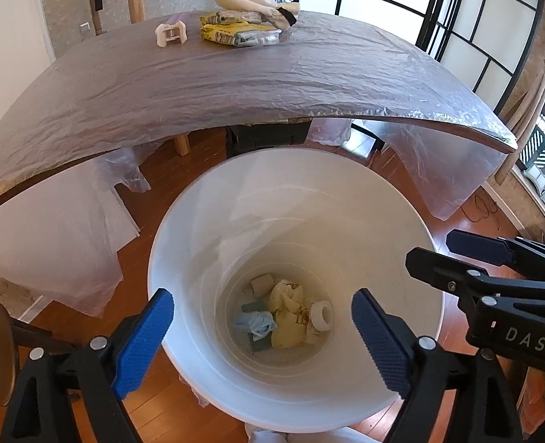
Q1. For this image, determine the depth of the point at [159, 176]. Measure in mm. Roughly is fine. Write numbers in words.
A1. one thousand one hundred forty-six millimetres

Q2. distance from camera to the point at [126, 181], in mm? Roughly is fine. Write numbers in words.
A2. five hundred ninety-six millimetres

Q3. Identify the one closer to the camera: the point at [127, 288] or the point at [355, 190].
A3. the point at [355, 190]

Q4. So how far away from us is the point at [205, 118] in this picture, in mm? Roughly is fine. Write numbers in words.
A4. one hundred twenty-two millimetres

